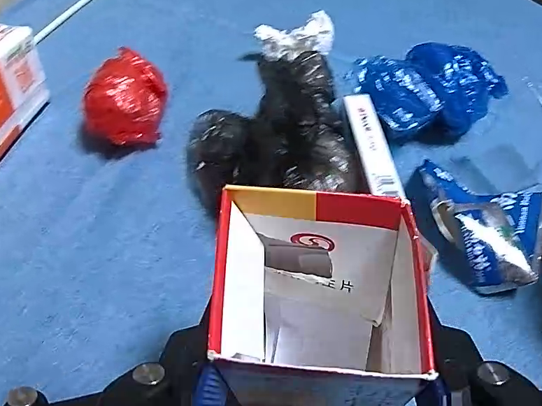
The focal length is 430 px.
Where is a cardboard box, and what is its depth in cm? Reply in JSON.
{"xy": [333, 247], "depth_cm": 11.9}
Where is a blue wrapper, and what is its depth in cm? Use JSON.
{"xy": [499, 232], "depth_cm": 22.0}
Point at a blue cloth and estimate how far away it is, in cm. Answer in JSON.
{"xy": [80, 254], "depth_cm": 21.2}
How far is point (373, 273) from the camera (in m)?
0.120
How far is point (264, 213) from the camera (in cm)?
11.5
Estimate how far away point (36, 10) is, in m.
0.408
